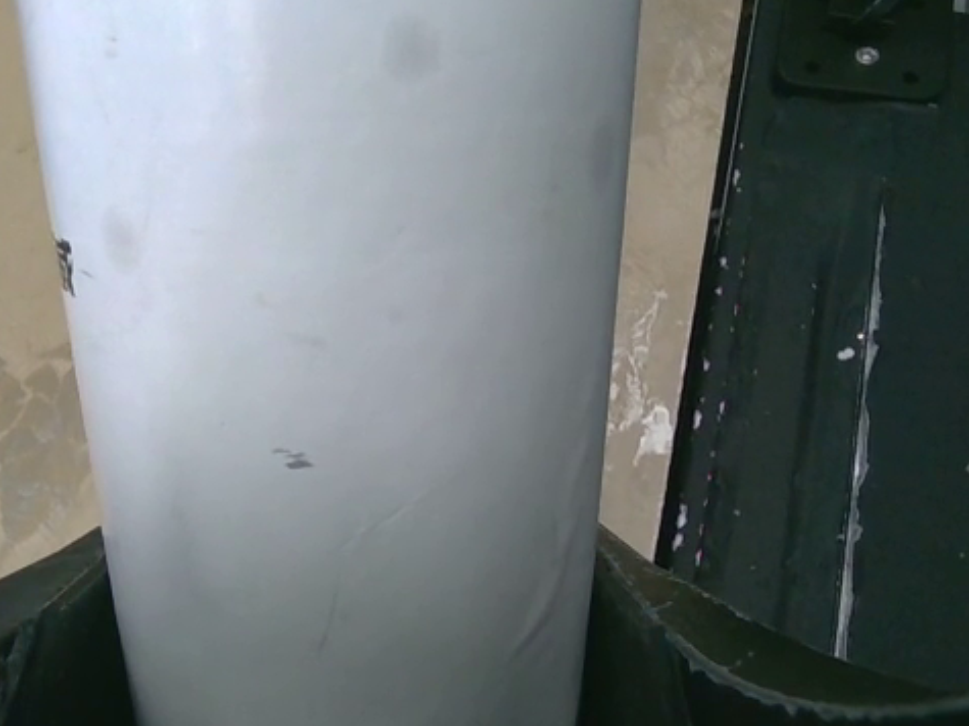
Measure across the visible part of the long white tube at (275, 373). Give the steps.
Real size ≈ 5.4 cm
Endpoints: (80, 373), (606, 373)
Size in pixels = 606 − 80 = 526 px
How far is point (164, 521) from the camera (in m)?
0.078
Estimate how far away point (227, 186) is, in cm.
6.4
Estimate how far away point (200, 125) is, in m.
0.063
